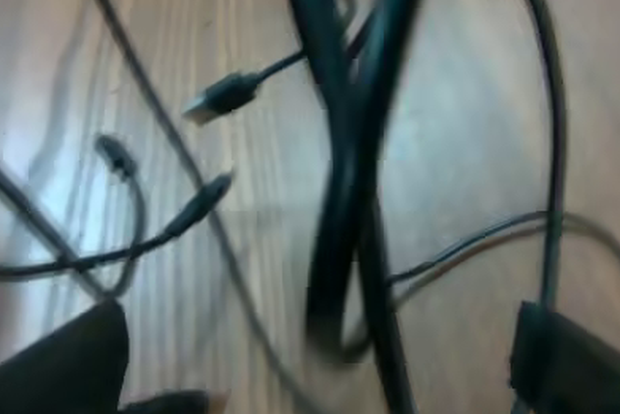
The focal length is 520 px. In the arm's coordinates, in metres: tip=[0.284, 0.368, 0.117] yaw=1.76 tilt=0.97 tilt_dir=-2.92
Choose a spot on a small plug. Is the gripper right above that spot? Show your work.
Small plug: pixel (222, 95)
Spot straight below the gripper: (342, 394)
Offset right in the image ≈ -0.065 m
Offset up in the image ≈ 0.149 m
Image right, in the arm's axes = (cos(yaw), sin(yaw)) = (cos(1.76), sin(1.76)) = (-0.188, 0.982)
Image up, in the arm's axes = (-sin(yaw), cos(yaw)) = (-0.982, -0.188)
Move = offset right · image right + offset up · image up = -0.065 · (-0.188, 0.982) + 0.149 · (-0.982, -0.188) = (-0.134, -0.092) m
Goal = tip + move = (0.284, 0.368) + (-0.134, -0.092) = (0.150, 0.276) m
Length of the move = √((-0.134)² + (-0.092)²) = 0.163 m
Lined up (within 0.02 m)? 0.163 ≥ 0.02, so no
